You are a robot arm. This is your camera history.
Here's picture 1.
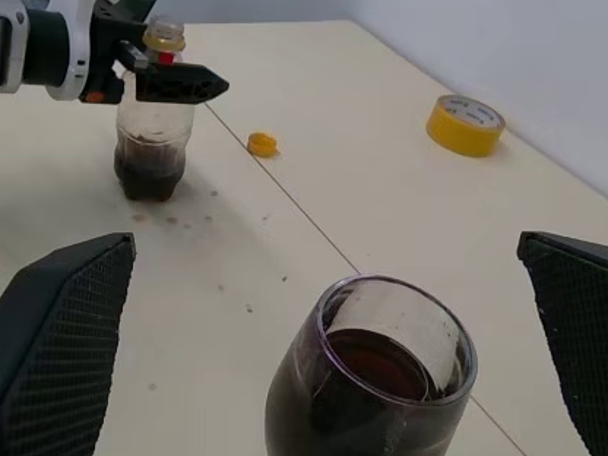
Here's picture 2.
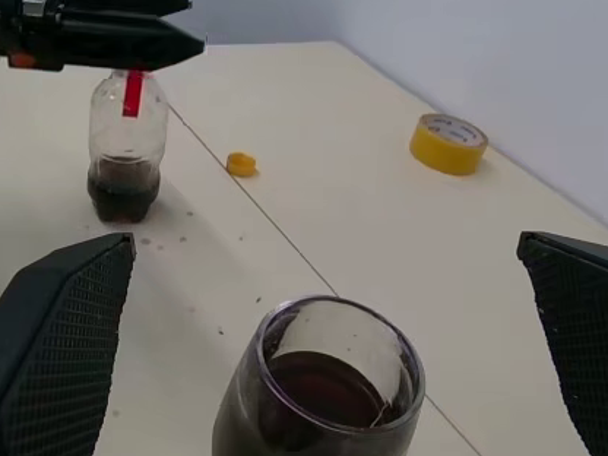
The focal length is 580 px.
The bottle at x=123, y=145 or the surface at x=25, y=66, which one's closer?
the surface at x=25, y=66
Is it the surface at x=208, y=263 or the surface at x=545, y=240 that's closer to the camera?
the surface at x=545, y=240
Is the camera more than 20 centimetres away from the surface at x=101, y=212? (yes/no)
yes
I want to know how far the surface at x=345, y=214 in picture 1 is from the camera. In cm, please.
roughly 54.9 centimetres
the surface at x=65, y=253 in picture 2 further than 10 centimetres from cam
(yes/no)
no
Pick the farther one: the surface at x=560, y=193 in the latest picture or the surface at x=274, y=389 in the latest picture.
the surface at x=560, y=193 in the latest picture
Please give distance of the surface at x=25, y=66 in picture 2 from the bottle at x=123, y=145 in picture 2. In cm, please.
roughly 14.3 centimetres
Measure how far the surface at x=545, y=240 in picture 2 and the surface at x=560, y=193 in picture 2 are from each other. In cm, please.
roughly 69.5 centimetres
